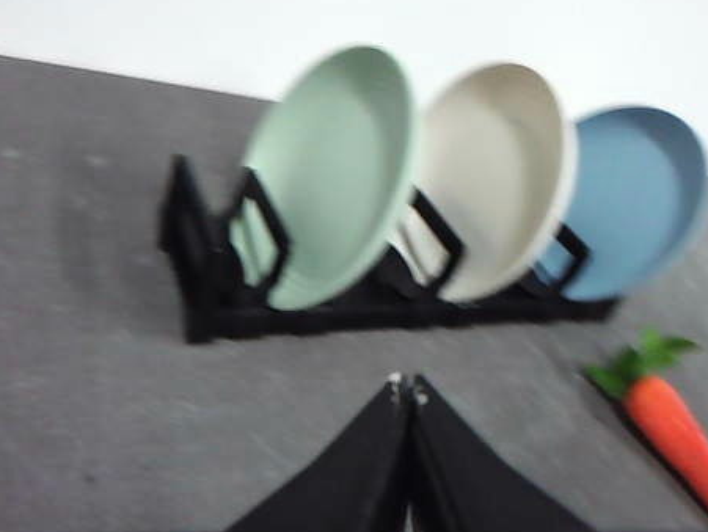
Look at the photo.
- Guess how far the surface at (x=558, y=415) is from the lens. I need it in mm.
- 538 mm
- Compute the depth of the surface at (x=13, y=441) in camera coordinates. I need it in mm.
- 390 mm
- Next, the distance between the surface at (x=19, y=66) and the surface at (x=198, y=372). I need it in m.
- 0.444 m
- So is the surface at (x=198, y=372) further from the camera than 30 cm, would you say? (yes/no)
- yes
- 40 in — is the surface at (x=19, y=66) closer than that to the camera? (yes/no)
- yes
